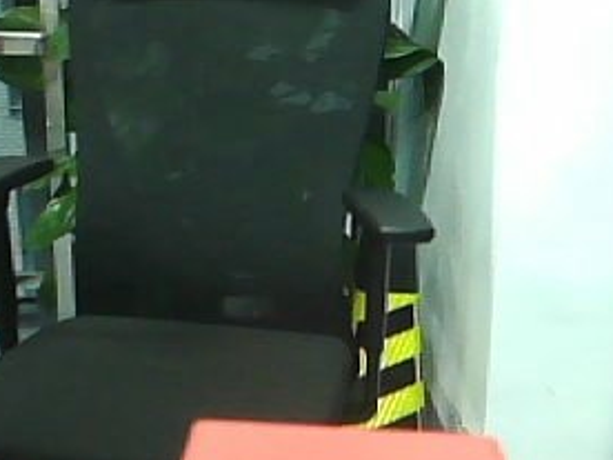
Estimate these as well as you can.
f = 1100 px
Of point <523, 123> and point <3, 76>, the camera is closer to point <523, 123>.
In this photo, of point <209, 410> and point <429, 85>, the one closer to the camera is point <209, 410>.
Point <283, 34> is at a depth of 1.7 m.
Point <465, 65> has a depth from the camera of 1.9 m.
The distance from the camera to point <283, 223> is 1.7 m.
